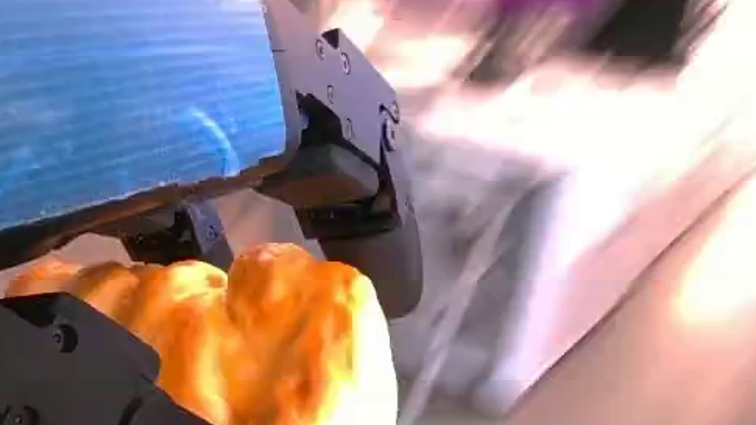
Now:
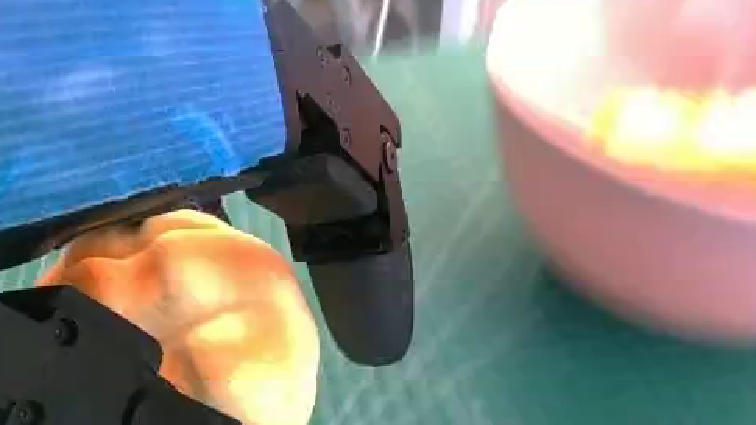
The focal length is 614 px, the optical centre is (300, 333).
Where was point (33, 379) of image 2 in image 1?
on the gripper
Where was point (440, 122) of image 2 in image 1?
out of view
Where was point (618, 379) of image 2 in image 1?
out of view
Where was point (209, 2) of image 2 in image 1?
moved
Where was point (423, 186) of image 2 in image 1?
out of view
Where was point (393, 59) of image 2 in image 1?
out of view
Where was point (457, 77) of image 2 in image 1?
out of view
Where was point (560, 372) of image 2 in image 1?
out of view
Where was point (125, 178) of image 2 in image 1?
on the gripper
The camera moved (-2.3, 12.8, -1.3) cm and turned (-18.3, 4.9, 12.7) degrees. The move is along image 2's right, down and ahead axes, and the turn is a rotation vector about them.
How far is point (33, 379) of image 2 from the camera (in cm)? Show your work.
Same point in image 1: it moves with the camera, so can't triangulate
Depth by eye ≈ 7.7 cm
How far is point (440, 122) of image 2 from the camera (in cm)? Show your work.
Same point in image 1: out of view, so can't triangulate
Depth by eye ≈ 39.1 cm
